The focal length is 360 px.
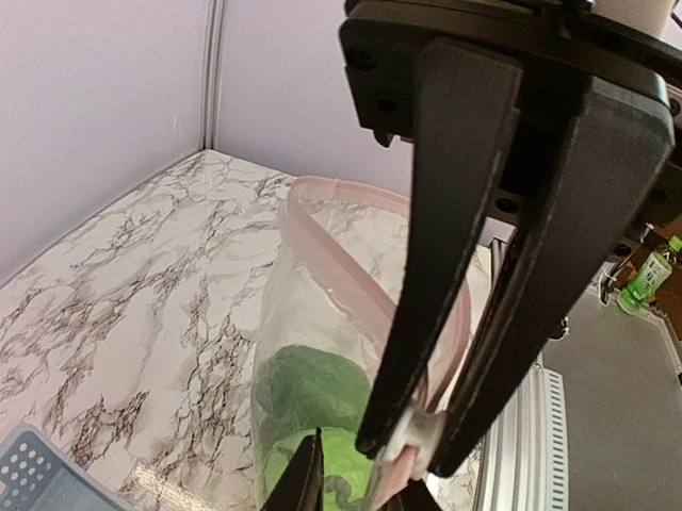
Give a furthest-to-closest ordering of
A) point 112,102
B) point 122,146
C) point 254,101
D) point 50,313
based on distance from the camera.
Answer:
point 254,101
point 122,146
point 112,102
point 50,313

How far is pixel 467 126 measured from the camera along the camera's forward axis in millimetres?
56

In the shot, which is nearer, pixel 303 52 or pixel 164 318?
pixel 164 318

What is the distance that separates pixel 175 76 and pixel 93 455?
695 mm

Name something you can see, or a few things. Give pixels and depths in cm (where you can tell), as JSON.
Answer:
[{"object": "pinkish zipper strip", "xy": [330, 266]}, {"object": "green bottle", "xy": [648, 275], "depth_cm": 59.3}]

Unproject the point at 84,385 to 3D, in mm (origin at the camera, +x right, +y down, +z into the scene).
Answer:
(-302, 142, 321)

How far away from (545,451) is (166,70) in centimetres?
91.7

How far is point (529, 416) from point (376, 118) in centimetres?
47.2

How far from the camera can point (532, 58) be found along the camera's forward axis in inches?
2.11

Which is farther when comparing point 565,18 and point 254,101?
point 254,101

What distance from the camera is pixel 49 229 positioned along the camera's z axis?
465mm

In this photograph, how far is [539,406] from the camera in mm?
433

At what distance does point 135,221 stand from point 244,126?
1.192 ft

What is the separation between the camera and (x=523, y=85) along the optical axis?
0.197 ft

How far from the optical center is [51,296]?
393 millimetres

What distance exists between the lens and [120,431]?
0.981 feet

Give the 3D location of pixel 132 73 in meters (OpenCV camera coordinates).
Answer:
(-0.393, -0.345, 0.516)

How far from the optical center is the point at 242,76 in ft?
2.335
